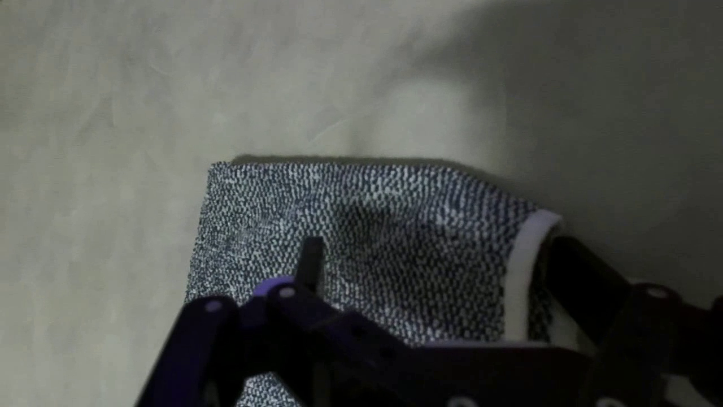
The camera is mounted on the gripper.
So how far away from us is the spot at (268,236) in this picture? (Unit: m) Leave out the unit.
0.237

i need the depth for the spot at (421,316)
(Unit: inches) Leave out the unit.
7.3

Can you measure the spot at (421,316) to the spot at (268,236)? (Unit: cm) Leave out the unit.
10.0

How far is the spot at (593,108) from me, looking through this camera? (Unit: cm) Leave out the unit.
16.6

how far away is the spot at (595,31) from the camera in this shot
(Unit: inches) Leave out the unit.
6.6

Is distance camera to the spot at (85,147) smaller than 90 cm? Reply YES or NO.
YES

